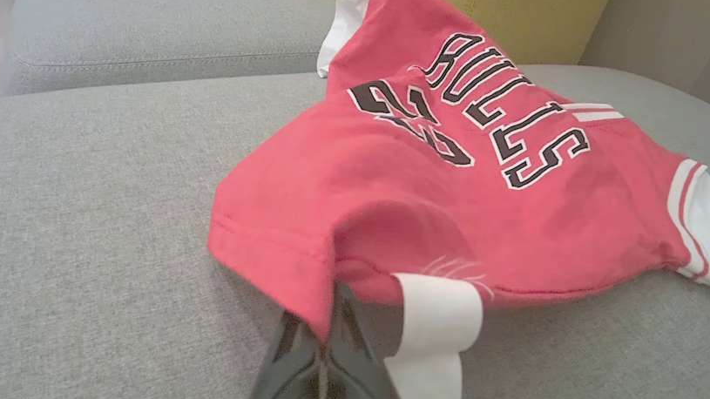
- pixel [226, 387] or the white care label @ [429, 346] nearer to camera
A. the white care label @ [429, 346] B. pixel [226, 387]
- A
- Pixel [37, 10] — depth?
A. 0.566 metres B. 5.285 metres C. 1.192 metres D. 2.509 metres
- A
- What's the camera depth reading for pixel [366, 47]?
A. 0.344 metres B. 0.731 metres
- A
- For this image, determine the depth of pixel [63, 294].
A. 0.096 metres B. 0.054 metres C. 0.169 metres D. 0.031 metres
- C
